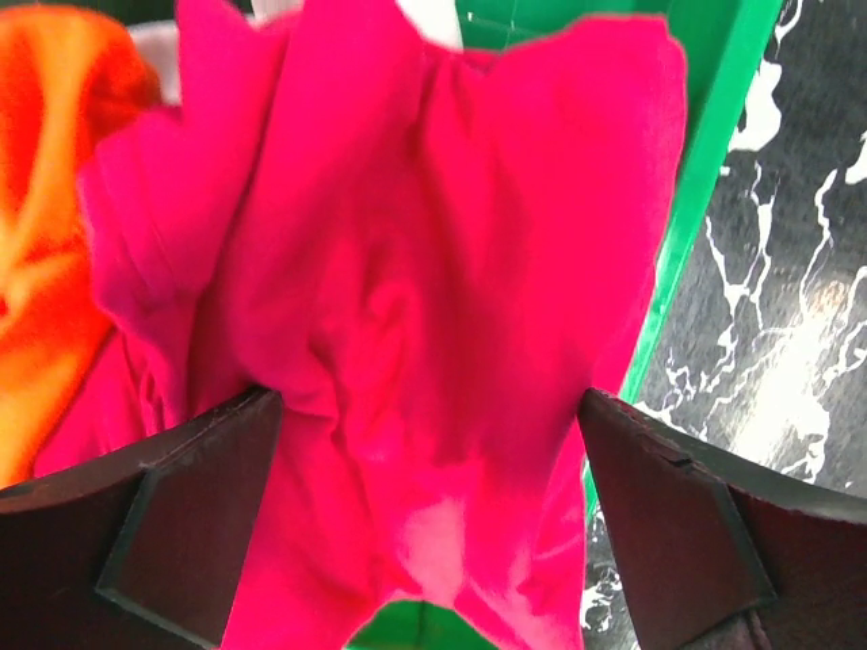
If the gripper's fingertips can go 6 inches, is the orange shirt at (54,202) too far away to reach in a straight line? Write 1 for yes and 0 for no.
0
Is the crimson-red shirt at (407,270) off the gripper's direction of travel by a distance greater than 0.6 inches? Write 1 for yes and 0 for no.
1
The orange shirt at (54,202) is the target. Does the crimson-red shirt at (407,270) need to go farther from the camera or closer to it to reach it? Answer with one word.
closer
